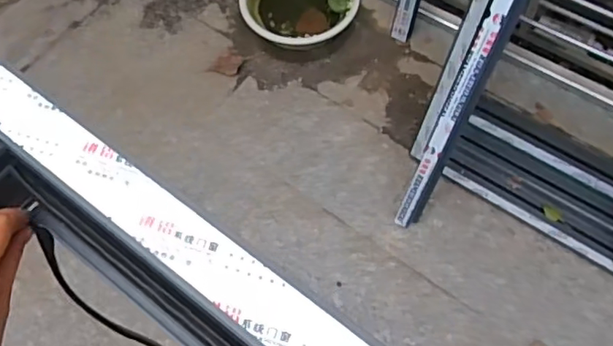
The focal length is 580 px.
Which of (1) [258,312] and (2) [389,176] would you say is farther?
(2) [389,176]

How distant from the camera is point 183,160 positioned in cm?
155.4

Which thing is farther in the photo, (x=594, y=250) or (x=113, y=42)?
(x=113, y=42)

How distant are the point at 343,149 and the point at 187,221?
1338 millimetres

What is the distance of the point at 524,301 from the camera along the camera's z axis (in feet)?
4.82

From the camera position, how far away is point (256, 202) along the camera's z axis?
4.957 ft

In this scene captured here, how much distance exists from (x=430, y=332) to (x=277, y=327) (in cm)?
117.6

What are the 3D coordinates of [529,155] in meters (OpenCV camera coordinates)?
(0.620, -0.049, 1.621)

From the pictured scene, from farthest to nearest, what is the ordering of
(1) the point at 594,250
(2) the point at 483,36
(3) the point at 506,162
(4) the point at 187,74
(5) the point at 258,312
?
(4) the point at 187,74
(3) the point at 506,162
(1) the point at 594,250
(2) the point at 483,36
(5) the point at 258,312

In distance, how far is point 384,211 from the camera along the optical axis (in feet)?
5.03

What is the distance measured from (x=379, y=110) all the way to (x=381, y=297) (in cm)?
54.5

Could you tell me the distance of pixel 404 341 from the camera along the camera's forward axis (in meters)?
1.36

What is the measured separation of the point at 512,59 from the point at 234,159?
0.90 m

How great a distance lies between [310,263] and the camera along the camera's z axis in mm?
1477

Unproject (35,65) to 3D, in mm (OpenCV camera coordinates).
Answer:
(-816, -323, 1723)

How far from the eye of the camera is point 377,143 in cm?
163.7

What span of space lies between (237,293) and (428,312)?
4.028 ft

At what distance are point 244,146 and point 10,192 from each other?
1.27 metres

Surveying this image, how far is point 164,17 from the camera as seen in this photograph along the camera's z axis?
1.87 m

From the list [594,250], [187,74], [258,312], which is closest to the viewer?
[258,312]

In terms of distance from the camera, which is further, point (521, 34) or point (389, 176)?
point (521, 34)

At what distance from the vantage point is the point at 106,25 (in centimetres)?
185.0

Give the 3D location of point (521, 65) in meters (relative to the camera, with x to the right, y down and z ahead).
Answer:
(0.653, -0.327, 1.761)
